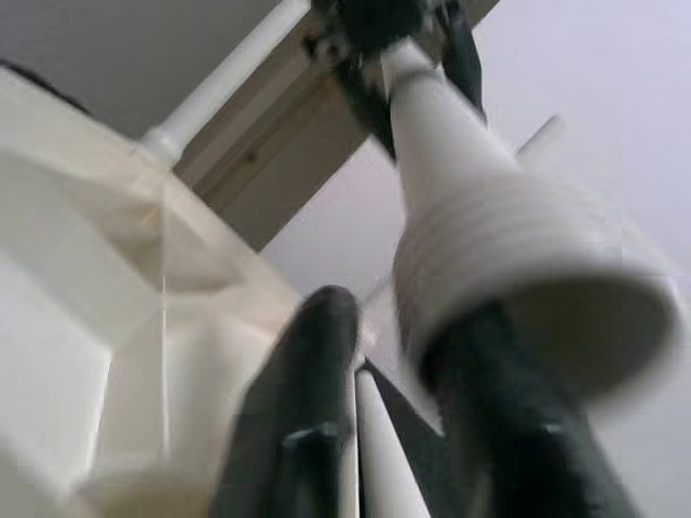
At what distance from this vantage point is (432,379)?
6.9cm
